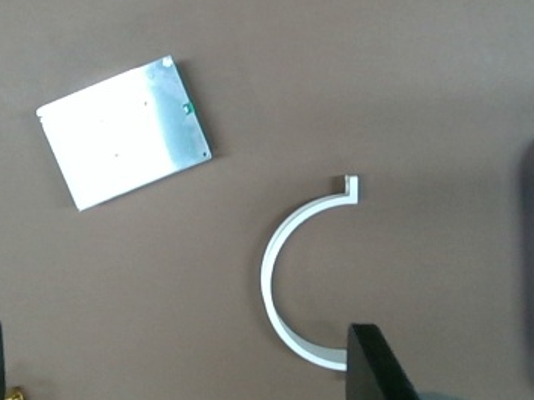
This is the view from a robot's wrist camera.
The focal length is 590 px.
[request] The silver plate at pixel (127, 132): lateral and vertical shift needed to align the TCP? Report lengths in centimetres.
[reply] left by 6.5 / up by 3.3
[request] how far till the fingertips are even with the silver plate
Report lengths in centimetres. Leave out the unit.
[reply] 36.1
